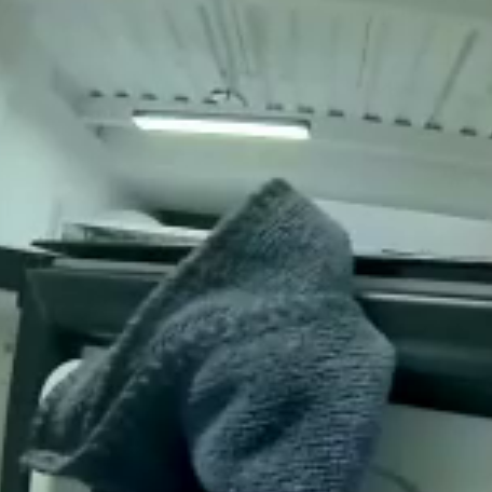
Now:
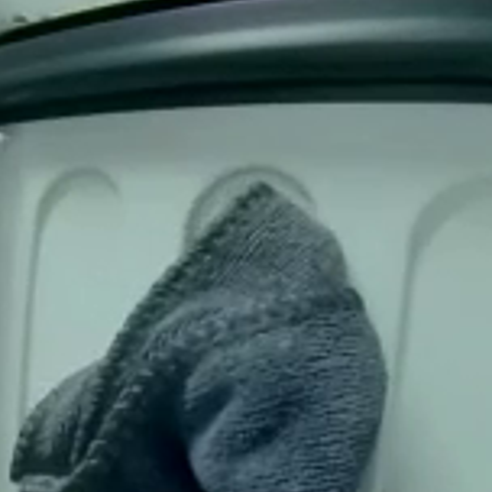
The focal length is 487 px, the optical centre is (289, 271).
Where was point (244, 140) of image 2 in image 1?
hidden
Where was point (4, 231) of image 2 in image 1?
hidden
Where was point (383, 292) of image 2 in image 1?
out of view
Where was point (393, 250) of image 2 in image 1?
out of view
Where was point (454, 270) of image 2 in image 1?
out of view
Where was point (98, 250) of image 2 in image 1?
out of view
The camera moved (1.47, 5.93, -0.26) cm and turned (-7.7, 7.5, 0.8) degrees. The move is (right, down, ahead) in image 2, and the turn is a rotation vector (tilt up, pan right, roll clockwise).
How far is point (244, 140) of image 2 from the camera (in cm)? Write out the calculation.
In image 1: hidden, so can't triangulate
Depth by eye ≈ 12.7 cm
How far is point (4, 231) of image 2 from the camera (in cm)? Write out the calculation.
In image 1: hidden, so can't triangulate
Depth by eye ≈ 15.2 cm
